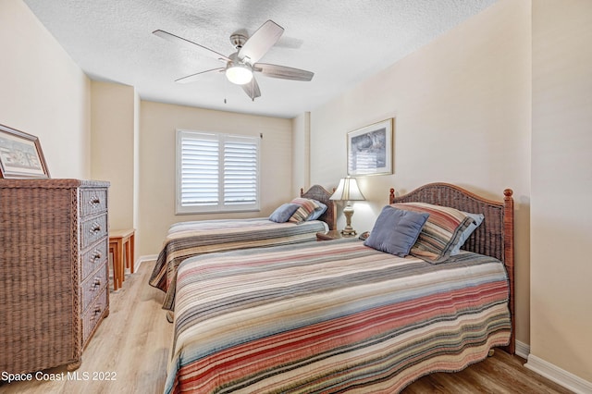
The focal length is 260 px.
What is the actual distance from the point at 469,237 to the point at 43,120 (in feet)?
12.4

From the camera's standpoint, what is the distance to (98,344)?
6.38 feet

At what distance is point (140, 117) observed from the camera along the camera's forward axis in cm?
408

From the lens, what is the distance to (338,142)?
12.5ft

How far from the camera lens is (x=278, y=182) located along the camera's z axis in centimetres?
514

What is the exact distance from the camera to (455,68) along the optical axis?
7.39ft

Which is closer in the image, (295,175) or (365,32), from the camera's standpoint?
(365,32)

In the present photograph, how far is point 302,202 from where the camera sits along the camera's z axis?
3.76 m

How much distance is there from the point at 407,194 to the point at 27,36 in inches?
139

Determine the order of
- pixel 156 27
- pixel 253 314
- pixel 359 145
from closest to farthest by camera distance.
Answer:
pixel 253 314 → pixel 156 27 → pixel 359 145

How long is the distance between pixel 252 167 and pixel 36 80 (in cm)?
305

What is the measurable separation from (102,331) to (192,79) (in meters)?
2.39

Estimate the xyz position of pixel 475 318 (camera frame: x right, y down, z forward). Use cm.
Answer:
(110, 75, 159)

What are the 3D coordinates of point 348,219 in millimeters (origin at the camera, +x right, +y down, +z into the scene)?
(663, 287, 3299)

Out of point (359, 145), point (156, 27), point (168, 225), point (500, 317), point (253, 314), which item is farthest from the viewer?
point (168, 225)

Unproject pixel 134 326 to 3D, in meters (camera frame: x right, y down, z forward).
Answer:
(-1.38, 1.11, 2.22)

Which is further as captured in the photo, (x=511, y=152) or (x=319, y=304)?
(x=511, y=152)

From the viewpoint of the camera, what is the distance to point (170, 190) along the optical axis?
4352 mm

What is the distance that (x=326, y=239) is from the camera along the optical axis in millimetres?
3057

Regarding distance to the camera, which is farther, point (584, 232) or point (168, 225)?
point (168, 225)

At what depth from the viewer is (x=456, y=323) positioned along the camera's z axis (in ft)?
4.95

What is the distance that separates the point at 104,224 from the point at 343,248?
207cm

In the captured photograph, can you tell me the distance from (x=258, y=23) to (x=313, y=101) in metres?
1.98
